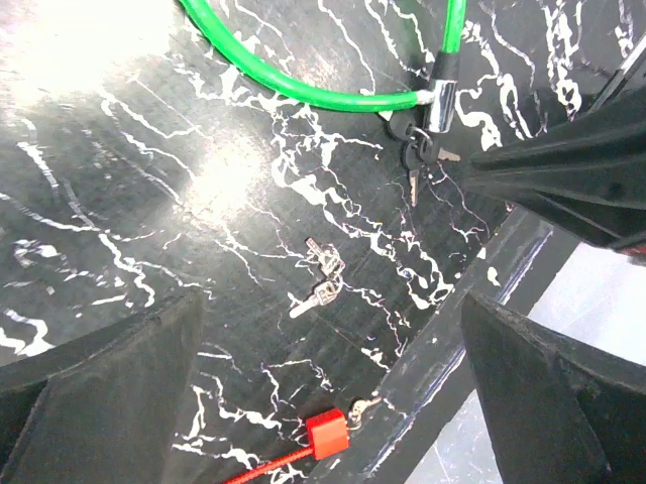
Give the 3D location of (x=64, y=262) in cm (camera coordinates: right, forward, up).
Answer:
(-9.1, 15.5, -0.7)

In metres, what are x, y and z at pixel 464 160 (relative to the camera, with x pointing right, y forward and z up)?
(0.078, 0.238, 0.045)

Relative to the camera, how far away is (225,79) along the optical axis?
0.149 meters

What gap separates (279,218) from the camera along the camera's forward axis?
0.635 feet

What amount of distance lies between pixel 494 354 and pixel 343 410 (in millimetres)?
230

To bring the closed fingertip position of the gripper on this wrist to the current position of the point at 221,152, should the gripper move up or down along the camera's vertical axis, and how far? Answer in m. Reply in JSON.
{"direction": "up", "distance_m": 0.052}

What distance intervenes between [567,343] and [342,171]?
12.6 cm

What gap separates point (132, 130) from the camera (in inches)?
5.64

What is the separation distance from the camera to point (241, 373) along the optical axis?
0.783 feet

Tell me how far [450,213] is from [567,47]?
4.25 inches

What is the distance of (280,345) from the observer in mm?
241

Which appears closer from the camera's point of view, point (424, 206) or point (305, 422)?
point (424, 206)

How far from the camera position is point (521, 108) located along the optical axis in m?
0.239

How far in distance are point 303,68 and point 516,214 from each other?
202 millimetres

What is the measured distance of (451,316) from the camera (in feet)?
1.087

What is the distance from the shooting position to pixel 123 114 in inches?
5.48

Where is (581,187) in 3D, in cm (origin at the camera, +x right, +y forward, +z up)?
(10.0, 16.5, 2.1)

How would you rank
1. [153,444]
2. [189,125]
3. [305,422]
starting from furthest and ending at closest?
[305,422] > [189,125] > [153,444]

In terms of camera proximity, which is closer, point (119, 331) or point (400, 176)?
point (119, 331)

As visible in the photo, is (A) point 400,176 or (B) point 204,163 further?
(A) point 400,176

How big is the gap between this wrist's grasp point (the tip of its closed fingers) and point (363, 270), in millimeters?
97

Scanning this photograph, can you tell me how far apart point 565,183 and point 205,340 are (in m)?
0.173

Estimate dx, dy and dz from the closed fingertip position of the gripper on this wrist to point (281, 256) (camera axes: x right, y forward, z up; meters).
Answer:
(-0.022, 0.057, 0.012)

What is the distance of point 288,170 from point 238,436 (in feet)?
0.584

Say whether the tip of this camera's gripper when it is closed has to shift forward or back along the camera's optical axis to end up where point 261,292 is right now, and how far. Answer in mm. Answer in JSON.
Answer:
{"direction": "forward", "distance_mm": 64}

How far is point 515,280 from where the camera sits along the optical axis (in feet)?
1.167

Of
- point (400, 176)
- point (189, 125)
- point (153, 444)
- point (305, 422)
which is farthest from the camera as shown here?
point (305, 422)
